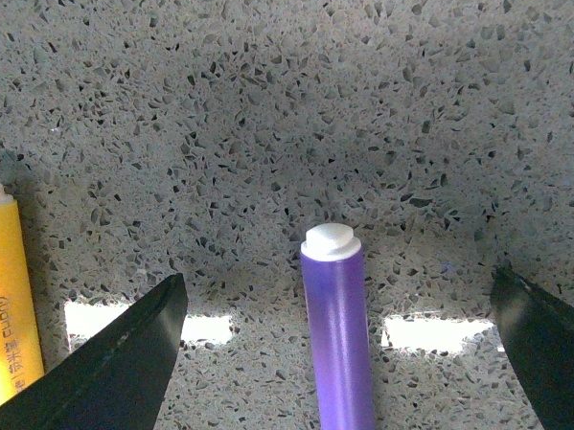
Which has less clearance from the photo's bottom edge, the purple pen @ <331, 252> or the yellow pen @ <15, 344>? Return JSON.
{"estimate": "the yellow pen"}
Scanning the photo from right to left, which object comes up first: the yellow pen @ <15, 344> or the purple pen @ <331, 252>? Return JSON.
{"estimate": "the purple pen"}
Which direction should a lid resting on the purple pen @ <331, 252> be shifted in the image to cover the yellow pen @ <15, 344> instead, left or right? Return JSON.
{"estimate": "left"}
